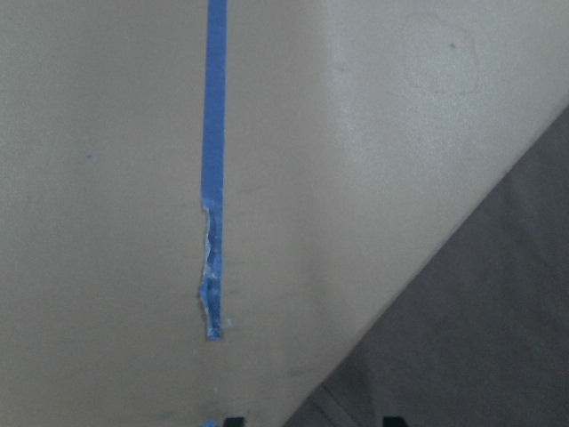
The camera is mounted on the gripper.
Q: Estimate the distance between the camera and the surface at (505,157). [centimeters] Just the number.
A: 19.7
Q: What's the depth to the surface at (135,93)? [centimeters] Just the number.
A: 19.8
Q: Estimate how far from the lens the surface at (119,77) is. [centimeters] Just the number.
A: 20.0
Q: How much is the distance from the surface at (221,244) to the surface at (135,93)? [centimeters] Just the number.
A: 8.5
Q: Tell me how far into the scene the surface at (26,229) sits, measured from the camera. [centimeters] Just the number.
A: 17.7
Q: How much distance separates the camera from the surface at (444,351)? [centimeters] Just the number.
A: 17.0
